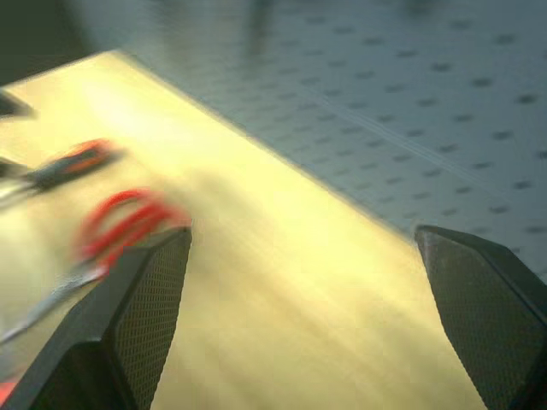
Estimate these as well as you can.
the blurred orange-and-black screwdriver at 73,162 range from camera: 34.2 cm
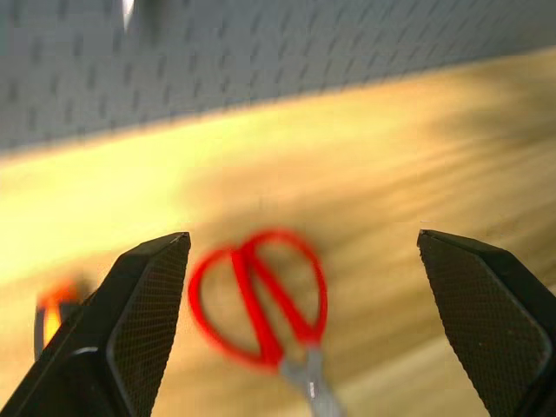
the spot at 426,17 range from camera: 29.6 cm
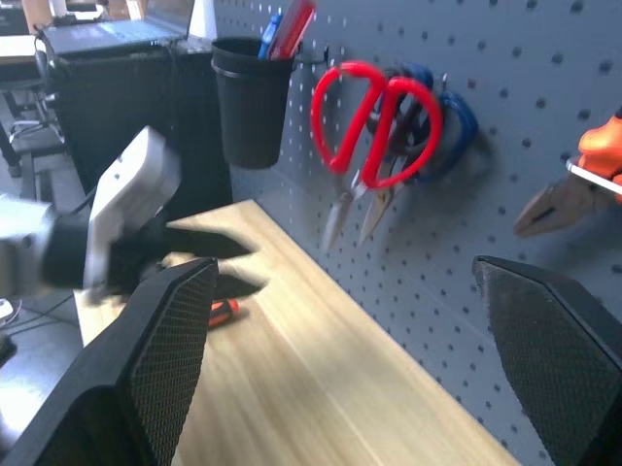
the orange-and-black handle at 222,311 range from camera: 43.6 cm
